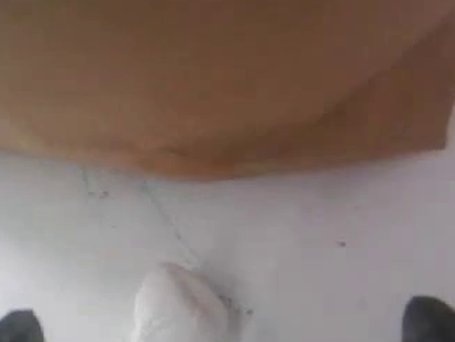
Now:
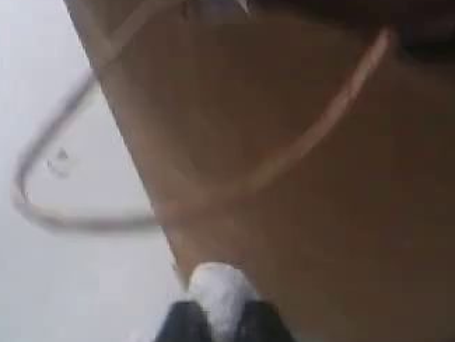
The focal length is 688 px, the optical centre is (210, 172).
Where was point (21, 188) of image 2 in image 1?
out of view
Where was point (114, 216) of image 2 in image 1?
out of view
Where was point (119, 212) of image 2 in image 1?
out of view
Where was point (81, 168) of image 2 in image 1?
out of view
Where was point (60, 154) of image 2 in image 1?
out of view
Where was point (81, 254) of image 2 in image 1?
out of view
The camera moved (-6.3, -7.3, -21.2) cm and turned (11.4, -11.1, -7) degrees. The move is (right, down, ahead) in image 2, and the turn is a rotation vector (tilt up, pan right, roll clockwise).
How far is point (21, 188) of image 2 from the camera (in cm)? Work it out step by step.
Match in image 1: out of view, so can't triangulate
Estimated depth: about 53.3 cm
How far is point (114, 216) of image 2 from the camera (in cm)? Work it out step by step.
Match in image 1: out of view, so can't triangulate
Estimated depth: about 50.3 cm
